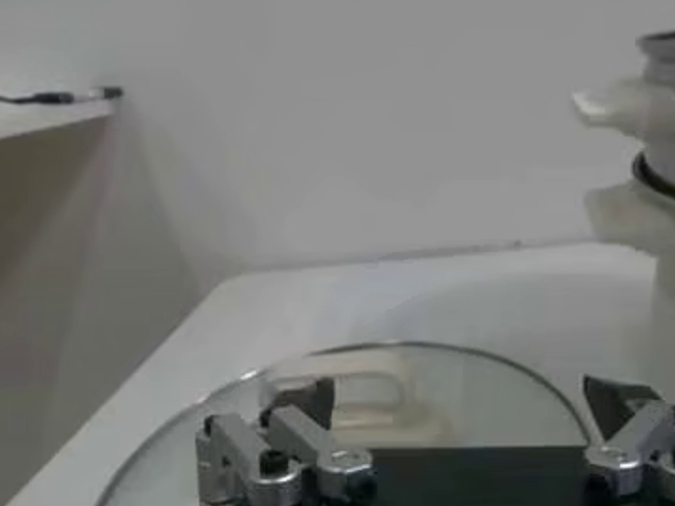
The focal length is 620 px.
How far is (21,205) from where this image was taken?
765 millimetres

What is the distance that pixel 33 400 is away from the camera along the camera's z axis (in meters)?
0.86

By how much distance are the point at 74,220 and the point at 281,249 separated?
9.43 inches

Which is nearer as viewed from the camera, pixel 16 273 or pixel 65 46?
pixel 65 46

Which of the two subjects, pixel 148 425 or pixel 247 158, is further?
pixel 247 158

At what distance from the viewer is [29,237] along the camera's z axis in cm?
77.7

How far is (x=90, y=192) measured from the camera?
2.441 ft

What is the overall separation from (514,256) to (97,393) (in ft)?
1.80

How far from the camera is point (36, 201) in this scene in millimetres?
760

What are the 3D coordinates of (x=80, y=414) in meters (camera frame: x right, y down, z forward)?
(-0.323, 0.206, 0.852)

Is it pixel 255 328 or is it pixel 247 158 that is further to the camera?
pixel 247 158

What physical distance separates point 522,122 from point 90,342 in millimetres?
579

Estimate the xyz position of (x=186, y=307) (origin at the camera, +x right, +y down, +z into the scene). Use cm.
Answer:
(-17.5, 6.5, 77.3)

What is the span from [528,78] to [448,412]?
14.69 inches

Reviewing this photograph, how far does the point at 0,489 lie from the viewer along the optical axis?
0.92 meters

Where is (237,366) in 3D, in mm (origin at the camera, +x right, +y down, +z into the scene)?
(-77, 91, 518)

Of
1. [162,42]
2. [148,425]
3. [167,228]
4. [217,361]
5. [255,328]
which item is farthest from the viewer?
[167,228]

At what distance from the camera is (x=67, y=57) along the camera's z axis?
0.70 meters

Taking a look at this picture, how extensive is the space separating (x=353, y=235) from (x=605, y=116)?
441 mm

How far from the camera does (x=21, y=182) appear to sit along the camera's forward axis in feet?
2.48

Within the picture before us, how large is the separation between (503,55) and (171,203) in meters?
0.40

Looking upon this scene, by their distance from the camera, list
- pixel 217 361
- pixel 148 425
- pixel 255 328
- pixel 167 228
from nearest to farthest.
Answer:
pixel 148 425, pixel 217 361, pixel 255 328, pixel 167 228

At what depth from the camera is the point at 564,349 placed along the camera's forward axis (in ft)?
1.48
